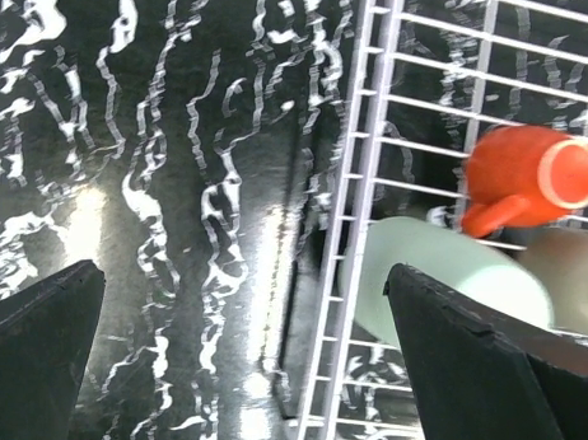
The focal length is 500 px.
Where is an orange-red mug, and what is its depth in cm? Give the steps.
Position in the image: (530, 173)
Endpoints: (519, 126), (539, 222)
Apparent size = √((539 - 519)² + (222 - 126)²) = 98 px
True size ≈ 5.7 cm
Distance from the camera = focal length × true size / apparent size = 500 × 5.7 / 98 = 29.1 cm
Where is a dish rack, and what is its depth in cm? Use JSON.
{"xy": [451, 10], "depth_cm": 36.0}
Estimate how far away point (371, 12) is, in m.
0.299
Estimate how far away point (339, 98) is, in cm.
35.3
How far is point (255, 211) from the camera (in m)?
0.349
